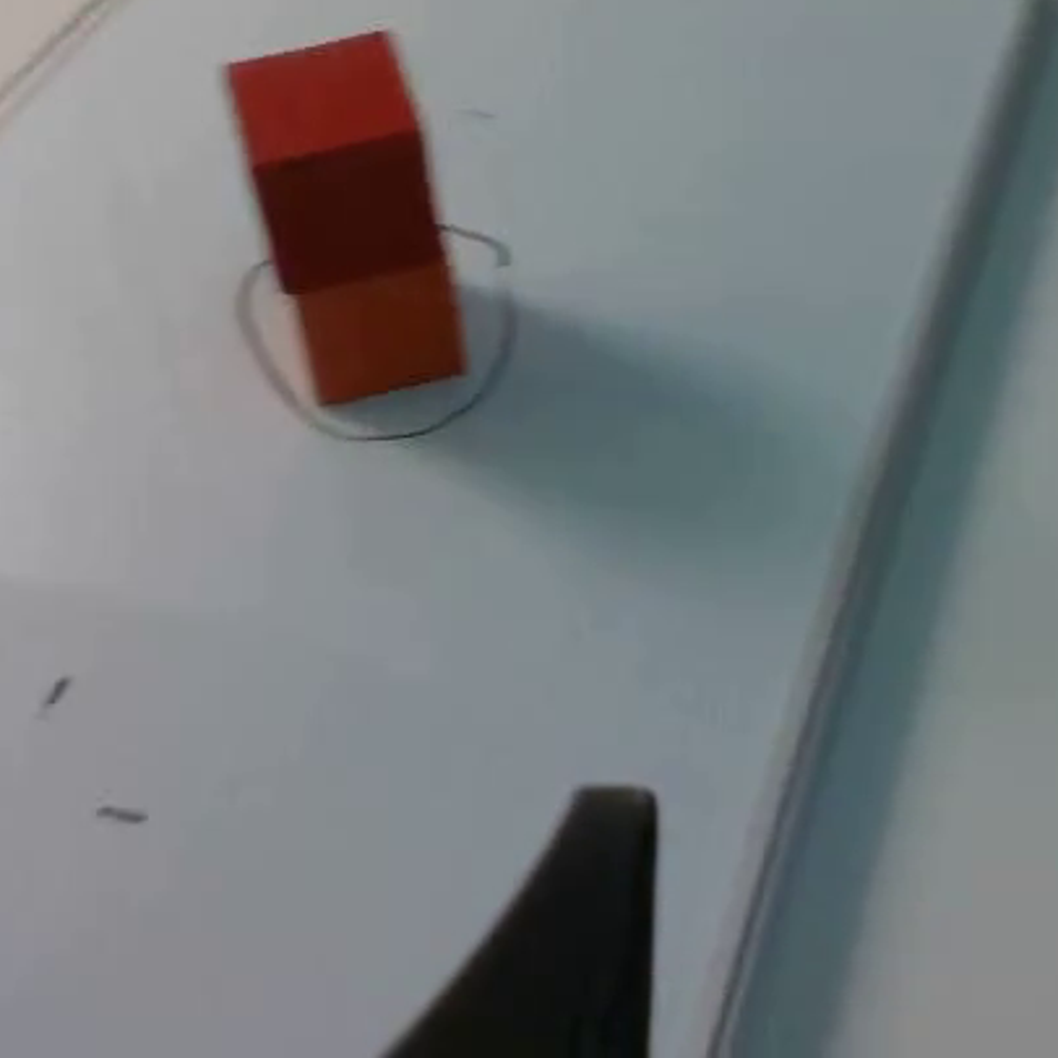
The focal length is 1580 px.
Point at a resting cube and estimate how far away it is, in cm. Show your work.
Position in the image: (324, 113)
Opposite edges: (310, 48), (392, 387)
Size in the image = sqrt((392 - 310)^2 + (387 - 48)^2) = 349 px
True size: about 10.6 cm
Distance from the camera = focal length * true size / size in the image = 1580 * 10.6 / 349 = 48.0 cm
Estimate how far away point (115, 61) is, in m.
0.645
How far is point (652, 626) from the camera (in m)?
0.456
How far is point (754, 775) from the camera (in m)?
0.424
